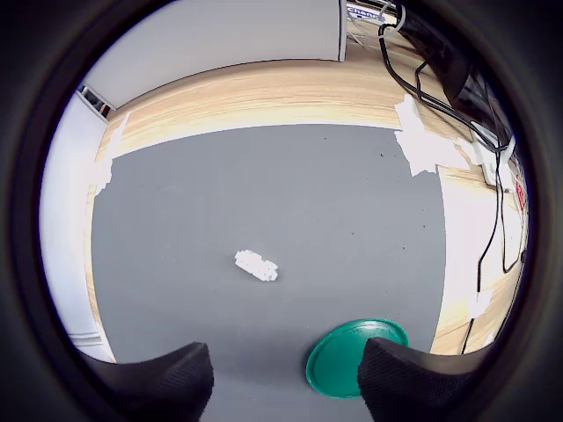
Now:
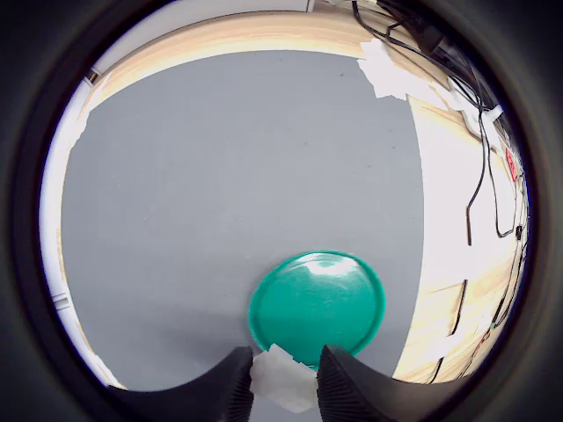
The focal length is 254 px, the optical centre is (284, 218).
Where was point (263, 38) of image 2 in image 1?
[304, 105]
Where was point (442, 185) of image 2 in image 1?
[460, 249]
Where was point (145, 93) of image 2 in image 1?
[185, 162]
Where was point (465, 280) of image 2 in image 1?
[472, 319]
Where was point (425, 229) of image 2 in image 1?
[443, 290]
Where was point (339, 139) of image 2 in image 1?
[381, 226]
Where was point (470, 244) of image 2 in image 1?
[479, 291]
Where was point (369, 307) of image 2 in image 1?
hidden
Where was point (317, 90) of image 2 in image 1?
[361, 175]
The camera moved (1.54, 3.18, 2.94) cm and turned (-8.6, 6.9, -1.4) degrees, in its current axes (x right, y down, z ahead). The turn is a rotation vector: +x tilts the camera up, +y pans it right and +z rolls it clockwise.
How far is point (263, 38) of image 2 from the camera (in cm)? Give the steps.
Match in image 1: (304, 105)
Lens distortion: too large to triangulate
Depth ≈ 15.4 cm
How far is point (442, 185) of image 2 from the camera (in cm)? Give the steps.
Match in image 1: (460, 249)
Lens distortion: too large to triangulate
Depth ≈ 15.0 cm
